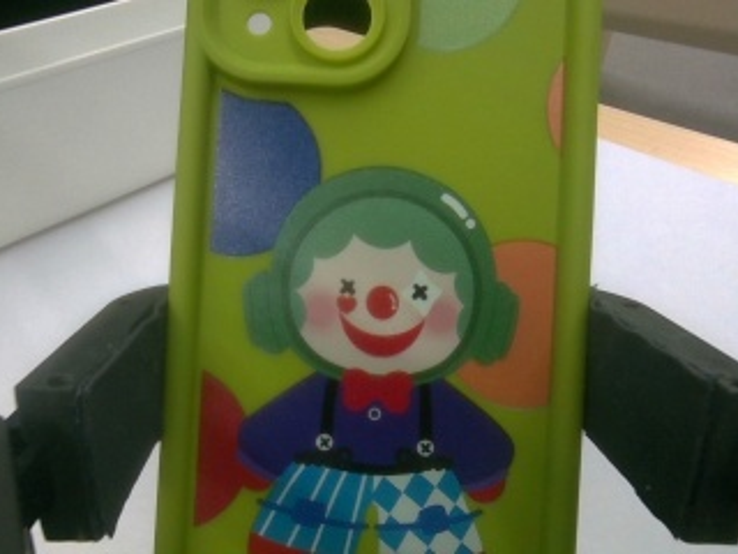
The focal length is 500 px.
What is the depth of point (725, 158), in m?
0.358
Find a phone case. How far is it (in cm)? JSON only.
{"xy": [381, 278], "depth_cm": 8.2}
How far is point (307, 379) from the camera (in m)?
0.083
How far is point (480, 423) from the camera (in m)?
0.083
